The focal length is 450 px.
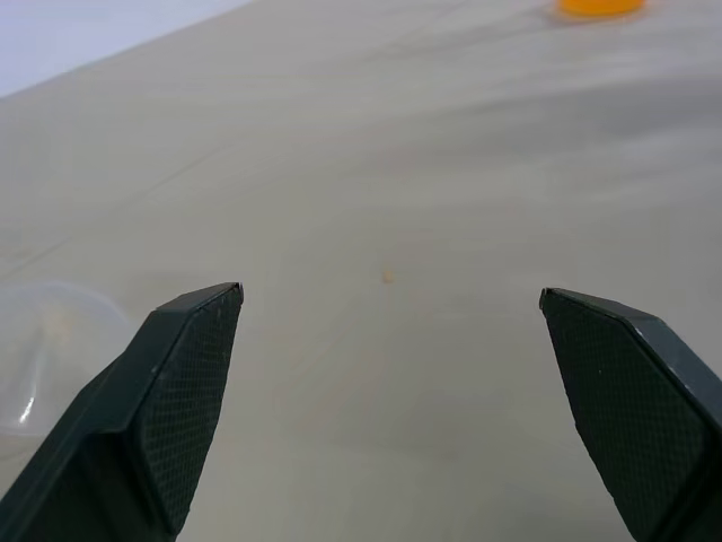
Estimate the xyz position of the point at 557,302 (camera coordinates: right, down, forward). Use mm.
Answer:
(43, 6, 95)

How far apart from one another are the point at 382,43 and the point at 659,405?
49.4 centimetres

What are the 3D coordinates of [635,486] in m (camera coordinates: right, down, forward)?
(0.043, 0.033, 0.068)

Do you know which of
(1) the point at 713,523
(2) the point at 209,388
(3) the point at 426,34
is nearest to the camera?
(1) the point at 713,523

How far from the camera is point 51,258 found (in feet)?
0.96

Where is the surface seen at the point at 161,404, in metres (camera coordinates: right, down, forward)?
(-0.028, 0.019, 0.063)

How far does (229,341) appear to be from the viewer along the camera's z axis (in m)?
0.09

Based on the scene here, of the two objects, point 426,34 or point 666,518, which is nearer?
point 666,518

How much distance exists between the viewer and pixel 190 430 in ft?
0.23

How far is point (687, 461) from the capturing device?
5.9 centimetres

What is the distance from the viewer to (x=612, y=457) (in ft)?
0.24

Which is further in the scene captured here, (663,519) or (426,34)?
(426,34)

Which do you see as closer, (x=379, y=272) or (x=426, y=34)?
(x=379, y=272)

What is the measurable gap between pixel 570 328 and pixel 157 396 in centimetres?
7.7

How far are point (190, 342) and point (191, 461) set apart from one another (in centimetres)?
1.9

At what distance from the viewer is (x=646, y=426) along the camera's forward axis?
0.07m

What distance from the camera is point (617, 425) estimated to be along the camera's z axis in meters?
0.07

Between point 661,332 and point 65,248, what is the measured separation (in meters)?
0.34

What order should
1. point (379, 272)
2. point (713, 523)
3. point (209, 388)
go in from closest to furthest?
1. point (713, 523)
2. point (209, 388)
3. point (379, 272)

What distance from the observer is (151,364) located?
0.210 ft

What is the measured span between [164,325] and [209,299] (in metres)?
0.01

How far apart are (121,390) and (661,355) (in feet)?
0.26

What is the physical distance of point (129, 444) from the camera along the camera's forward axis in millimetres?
57
